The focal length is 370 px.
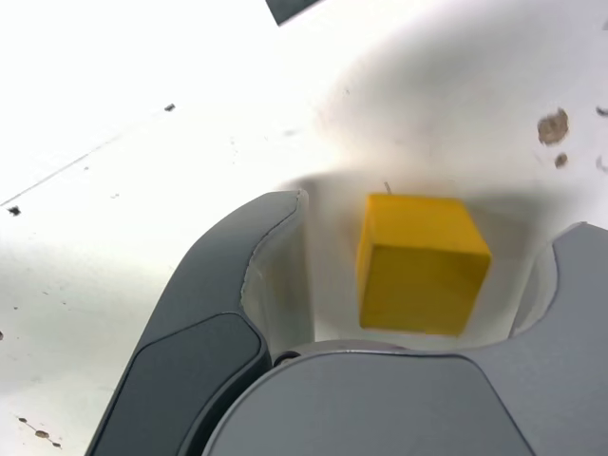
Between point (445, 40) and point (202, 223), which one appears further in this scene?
point (202, 223)

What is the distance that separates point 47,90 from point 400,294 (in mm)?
158

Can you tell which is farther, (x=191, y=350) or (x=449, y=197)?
(x=449, y=197)

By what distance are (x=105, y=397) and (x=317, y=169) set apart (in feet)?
0.753

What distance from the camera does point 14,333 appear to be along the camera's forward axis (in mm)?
231

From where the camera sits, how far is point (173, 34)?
13.2 centimetres

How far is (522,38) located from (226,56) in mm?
102

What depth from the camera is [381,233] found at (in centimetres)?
13.0

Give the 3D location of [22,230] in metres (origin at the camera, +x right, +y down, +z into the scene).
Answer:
(-0.141, 0.001, 0.186)

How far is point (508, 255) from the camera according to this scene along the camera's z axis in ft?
0.550

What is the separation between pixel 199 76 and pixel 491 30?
103 mm

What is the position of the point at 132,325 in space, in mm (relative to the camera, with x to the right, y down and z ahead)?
(-99, 57, 216)

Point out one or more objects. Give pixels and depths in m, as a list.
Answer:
- yellow cube [420, 266]: 0.126 m

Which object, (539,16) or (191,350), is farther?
(539,16)

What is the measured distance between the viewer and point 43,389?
0.262 meters

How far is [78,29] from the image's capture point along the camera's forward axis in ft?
0.439

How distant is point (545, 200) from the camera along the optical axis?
6.00 inches

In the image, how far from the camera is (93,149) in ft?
0.520
